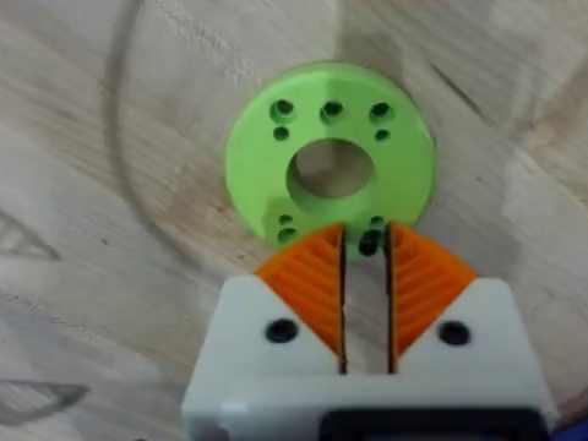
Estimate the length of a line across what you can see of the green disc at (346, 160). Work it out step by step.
True span ~ 8.5 cm
Edge pixels: (226, 143), (434, 173)
Span in the image = sqrt((434 - 226)**2 + (173 - 143)**2) = 210 px
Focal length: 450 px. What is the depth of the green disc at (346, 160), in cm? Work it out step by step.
Depth = focal length * true span / span in the image = 450 * 8.5 / 210 = 18.2 cm
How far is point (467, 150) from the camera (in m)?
0.202
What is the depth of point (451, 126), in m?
0.196
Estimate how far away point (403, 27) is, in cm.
17.6
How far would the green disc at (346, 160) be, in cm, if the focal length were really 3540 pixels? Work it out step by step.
Depth = focal length * true span / span in the image = 3540 * 8.5 / 210 = 143.3 cm
